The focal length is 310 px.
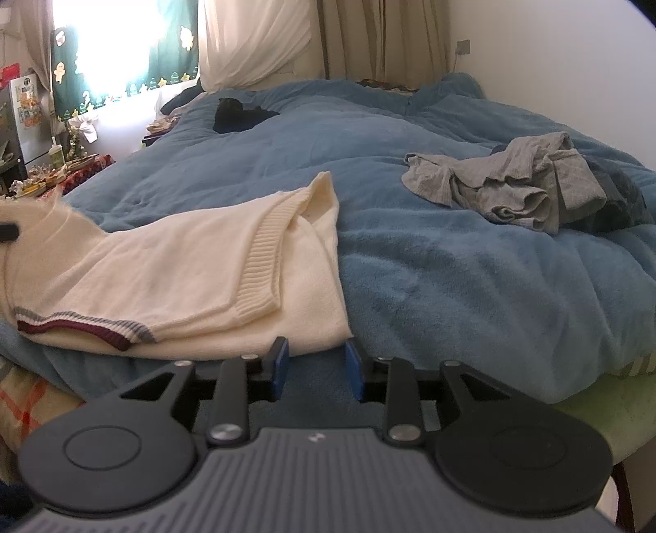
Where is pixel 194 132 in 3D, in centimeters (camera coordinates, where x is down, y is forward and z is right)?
(-53.5, 102.8, -47.0)

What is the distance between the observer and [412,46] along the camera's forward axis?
1.406 meters

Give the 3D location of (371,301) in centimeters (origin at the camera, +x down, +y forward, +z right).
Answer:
(1.9, 18.1, 3.3)

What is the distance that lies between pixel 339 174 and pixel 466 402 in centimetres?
30.9

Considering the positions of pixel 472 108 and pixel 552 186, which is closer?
pixel 552 186

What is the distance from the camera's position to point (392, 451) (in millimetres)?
50

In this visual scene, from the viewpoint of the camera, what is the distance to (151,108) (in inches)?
69.34

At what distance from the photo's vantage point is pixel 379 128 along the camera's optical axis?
49.8 centimetres

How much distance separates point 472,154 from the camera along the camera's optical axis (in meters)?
0.446

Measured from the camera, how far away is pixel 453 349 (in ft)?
0.525

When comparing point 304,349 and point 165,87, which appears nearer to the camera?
point 304,349

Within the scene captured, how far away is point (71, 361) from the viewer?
17.0 cm

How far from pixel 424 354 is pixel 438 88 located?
154.6 centimetres

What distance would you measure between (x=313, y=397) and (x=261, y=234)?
0.443ft

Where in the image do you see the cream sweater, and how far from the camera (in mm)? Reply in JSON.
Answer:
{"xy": [176, 263], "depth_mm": 242}

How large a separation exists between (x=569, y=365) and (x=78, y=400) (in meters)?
0.371

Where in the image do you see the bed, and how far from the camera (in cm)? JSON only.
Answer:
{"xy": [451, 287], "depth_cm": 18.1}

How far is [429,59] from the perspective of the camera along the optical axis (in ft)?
4.733

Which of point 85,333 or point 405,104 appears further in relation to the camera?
point 405,104
